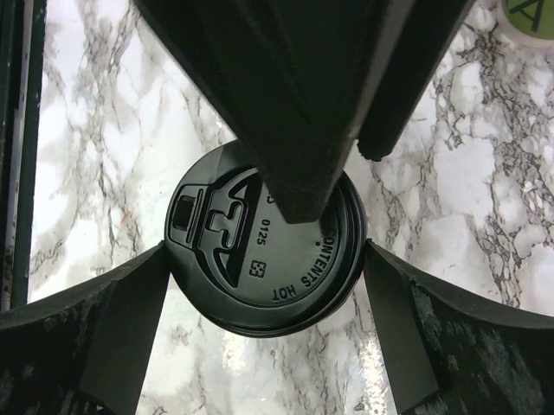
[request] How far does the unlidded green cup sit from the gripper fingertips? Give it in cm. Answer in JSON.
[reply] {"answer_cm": 23.9}
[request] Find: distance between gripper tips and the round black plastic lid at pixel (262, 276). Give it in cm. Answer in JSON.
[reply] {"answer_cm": 1.5}
